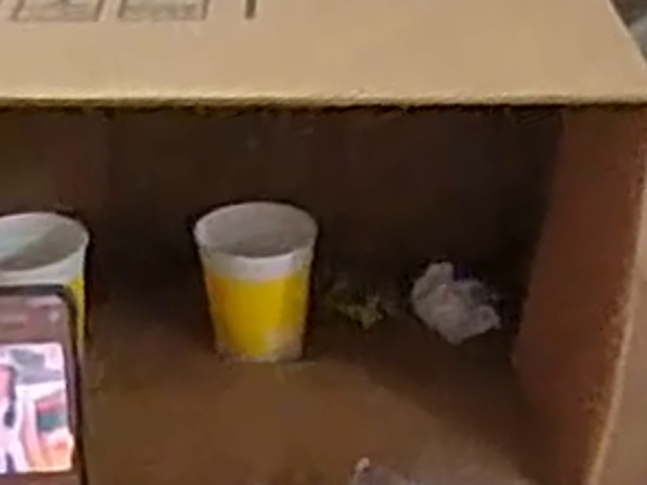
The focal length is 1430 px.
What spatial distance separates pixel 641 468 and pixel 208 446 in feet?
0.813

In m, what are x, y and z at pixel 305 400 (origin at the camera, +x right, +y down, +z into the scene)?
(-0.011, 0.095, 0.860)

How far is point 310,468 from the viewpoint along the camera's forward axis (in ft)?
2.645

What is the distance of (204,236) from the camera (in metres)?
0.872

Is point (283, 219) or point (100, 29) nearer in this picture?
point (100, 29)

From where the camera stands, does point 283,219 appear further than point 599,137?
Yes

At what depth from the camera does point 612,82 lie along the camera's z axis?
66.2 cm

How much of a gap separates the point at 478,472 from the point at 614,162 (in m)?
0.181

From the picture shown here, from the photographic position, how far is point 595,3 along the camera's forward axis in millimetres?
747

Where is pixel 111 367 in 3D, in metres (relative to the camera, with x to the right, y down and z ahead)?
(-0.136, 0.080, 0.910)

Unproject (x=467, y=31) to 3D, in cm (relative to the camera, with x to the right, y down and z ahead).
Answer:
(7.0, -10.3, 71.2)

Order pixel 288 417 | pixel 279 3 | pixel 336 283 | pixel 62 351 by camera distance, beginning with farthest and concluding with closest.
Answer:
pixel 336 283, pixel 288 417, pixel 279 3, pixel 62 351

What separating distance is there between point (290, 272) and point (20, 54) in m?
0.256

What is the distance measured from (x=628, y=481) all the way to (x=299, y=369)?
0.727ft

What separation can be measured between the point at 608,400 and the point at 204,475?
23.4cm

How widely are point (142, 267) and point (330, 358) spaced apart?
5.89 inches

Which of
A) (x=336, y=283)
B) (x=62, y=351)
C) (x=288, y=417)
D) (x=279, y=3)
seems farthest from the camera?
(x=336, y=283)

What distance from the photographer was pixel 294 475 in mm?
804

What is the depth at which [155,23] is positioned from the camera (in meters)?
0.722

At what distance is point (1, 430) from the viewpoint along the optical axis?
68.0 cm

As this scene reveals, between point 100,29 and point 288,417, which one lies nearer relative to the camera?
point 100,29

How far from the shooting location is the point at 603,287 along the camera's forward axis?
2.360ft

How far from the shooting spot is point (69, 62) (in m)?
0.678
